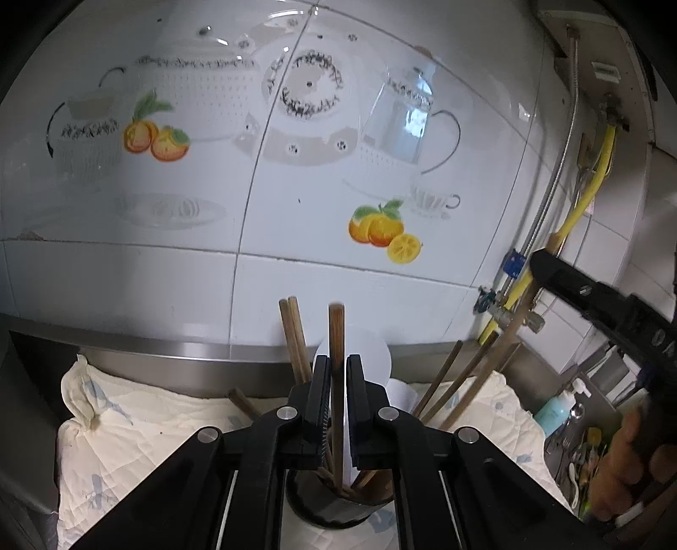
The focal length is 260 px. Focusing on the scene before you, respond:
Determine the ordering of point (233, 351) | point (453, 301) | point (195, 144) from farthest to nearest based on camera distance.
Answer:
point (453, 301), point (233, 351), point (195, 144)

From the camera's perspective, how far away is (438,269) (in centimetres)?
32.5

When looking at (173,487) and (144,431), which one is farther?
(144,431)

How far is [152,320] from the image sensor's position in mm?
224

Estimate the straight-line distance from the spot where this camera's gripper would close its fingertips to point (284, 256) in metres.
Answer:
0.14

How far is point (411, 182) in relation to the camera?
0.24 metres

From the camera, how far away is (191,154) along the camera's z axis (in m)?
0.16

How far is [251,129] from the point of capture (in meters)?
0.17

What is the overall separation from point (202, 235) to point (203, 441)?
0.19 metres

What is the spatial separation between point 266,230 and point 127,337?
0.656 feet

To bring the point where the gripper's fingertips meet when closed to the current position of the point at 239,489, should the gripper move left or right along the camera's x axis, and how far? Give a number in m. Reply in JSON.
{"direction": "left", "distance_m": 0.025}

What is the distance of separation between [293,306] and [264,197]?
98mm

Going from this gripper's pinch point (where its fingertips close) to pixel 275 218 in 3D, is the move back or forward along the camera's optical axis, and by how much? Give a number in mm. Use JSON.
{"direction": "forward", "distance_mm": 91}

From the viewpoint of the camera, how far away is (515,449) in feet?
1.15

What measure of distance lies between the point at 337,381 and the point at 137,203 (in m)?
0.21

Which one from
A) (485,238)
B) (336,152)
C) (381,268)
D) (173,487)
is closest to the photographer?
(173,487)

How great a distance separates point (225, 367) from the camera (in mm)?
254

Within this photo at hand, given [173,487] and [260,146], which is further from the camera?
[260,146]

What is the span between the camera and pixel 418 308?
35.1 centimetres

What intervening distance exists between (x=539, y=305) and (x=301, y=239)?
1.960 ft

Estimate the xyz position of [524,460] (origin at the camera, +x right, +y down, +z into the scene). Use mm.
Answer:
(354, 320, 323)

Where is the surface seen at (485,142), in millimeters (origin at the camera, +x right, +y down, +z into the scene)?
(180, -186, 244)

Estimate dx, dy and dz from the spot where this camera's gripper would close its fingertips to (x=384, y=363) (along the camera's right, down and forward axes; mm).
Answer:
(44, 33, 113)

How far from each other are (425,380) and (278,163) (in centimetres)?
39.6

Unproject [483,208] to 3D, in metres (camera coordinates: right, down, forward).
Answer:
(0.194, -0.114, 0.298)

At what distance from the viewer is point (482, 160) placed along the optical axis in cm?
25.7
